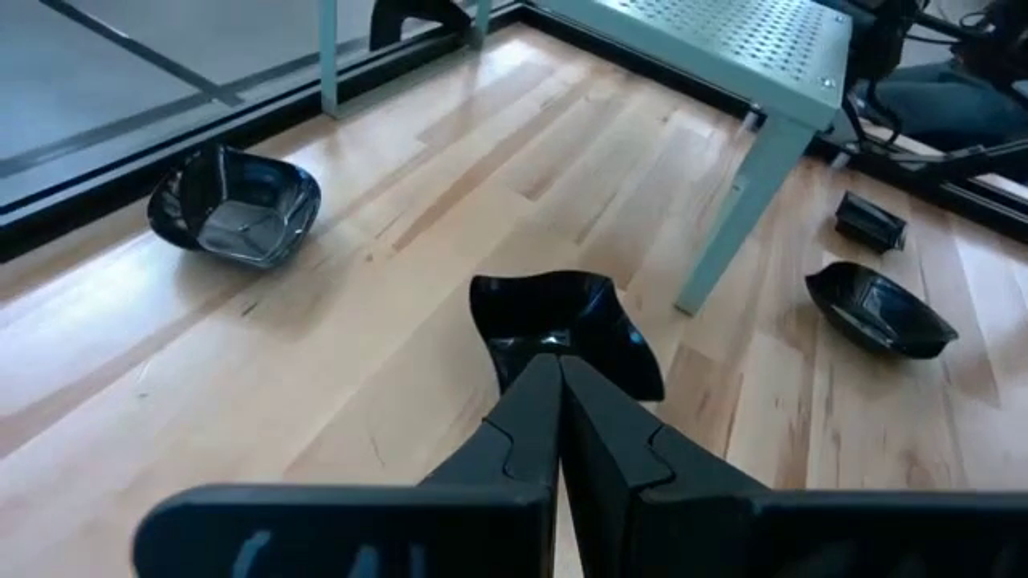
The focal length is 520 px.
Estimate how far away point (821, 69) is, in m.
0.280
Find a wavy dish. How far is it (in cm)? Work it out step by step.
Location: (562, 326)
Opposite edges: (477, 328), (643, 337)
Span in pixels = √((643 − 477)² + (337 − 328)²) = 166 px
Real span ≈ 8.9 cm
Depth = focal length × real span / span in pixels = 520 × 8.9 / 166 = 27.9 cm
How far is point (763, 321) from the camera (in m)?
0.366
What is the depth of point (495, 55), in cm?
57.4
